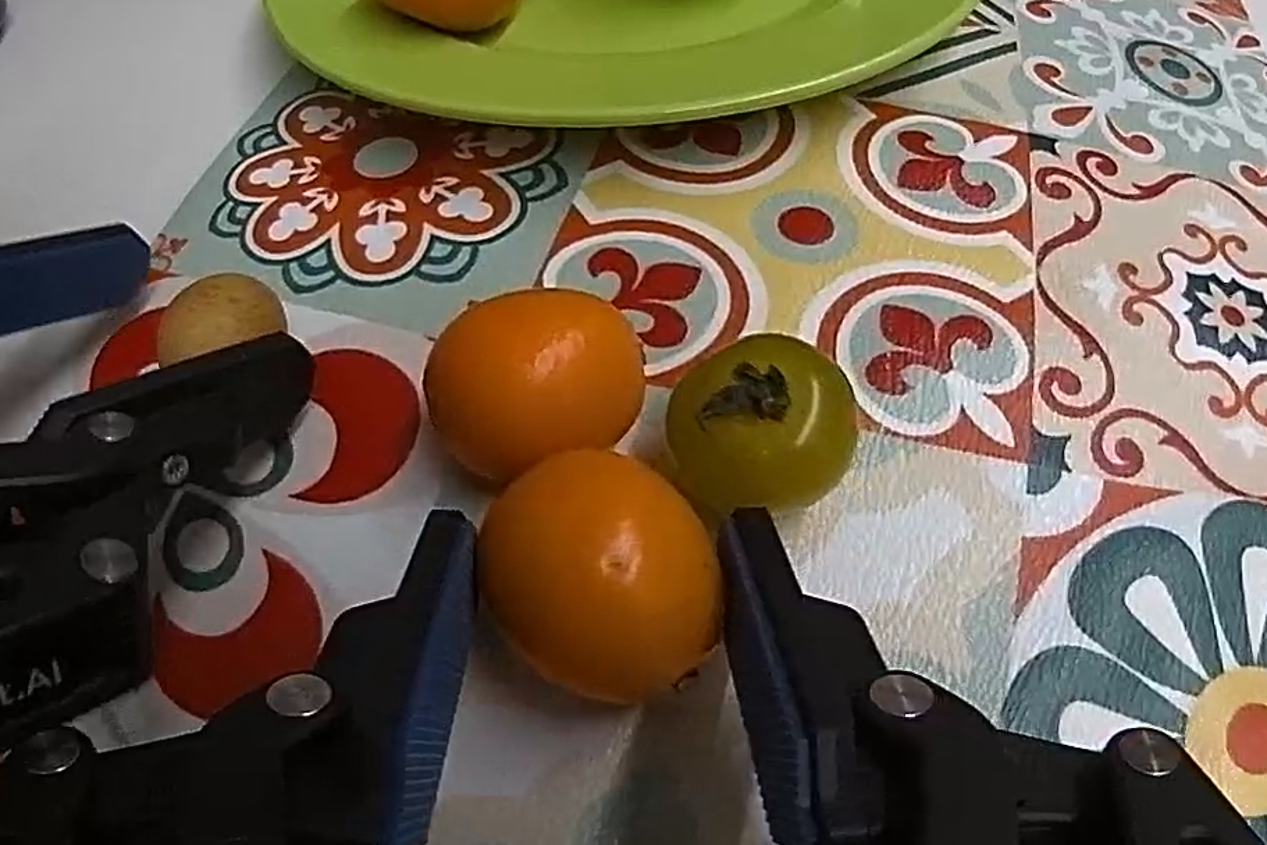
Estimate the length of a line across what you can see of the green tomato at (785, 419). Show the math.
Physical size ≈ 2.8 cm
Opposite edges: (667, 435), (856, 411)
Size in the image = √((856 − 667)² + (435 − 411)²) = 191 px
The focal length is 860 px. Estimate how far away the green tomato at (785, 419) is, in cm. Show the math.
Depth = focal length × physical size ÷ size in the image = 860 × 2.8 ÷ 191 = 12.6 cm
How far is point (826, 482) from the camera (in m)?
0.122
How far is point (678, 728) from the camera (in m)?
0.117
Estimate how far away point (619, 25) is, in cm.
21.7
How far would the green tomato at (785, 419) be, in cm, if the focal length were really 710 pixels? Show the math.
Depth = focal length × physical size ÷ size in the image = 710 × 2.8 ÷ 191 = 10.4 cm
